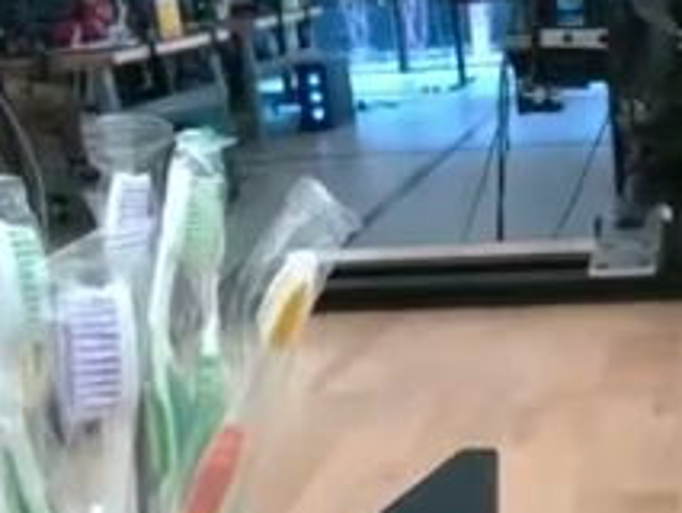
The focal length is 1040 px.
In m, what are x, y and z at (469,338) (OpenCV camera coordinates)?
(0.091, 0.057, 0.722)

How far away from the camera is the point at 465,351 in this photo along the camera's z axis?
2.280 ft

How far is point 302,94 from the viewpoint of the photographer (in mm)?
5654

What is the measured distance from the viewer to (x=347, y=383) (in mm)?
676

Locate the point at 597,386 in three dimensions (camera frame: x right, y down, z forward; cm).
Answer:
(15.4, 7.8, 60.5)

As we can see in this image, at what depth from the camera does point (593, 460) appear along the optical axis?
20.31 inches

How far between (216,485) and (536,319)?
1.416ft

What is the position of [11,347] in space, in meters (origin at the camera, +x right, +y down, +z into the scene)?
(-0.077, 0.022, 0.267)

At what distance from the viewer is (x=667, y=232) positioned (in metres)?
0.737

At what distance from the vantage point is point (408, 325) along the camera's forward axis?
30.12 inches

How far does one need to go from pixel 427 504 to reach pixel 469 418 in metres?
0.510

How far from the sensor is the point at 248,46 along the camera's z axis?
5659mm

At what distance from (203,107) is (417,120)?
3.546ft

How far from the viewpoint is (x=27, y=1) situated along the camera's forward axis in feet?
16.677

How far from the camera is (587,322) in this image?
0.713 meters
